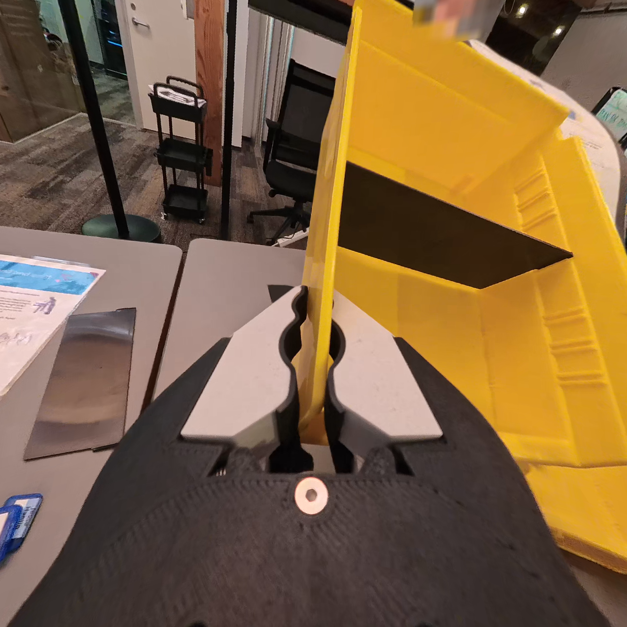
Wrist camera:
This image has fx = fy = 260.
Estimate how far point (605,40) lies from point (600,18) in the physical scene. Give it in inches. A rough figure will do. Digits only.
18

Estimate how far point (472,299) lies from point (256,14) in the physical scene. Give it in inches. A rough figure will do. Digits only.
173

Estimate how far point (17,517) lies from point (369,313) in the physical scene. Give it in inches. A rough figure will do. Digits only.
12

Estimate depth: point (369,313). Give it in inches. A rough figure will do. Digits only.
8

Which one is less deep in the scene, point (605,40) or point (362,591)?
point (362,591)

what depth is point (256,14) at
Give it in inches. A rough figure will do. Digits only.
116

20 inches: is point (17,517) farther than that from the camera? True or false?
False

